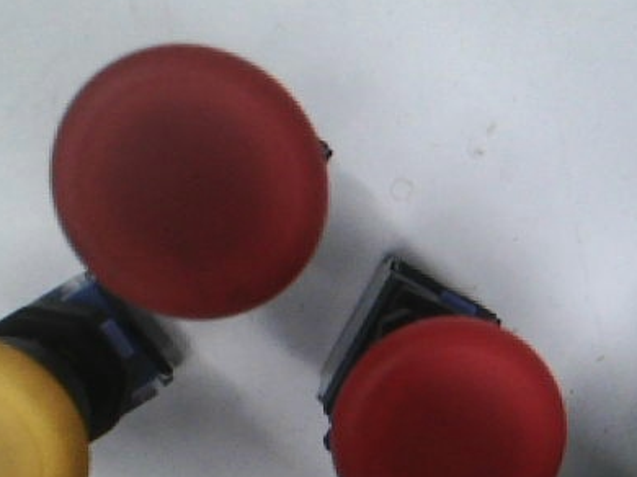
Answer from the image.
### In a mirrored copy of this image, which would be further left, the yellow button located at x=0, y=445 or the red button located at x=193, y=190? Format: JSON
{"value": "the red button"}

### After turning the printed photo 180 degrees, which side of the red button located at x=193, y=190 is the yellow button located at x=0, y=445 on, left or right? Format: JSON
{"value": "right"}

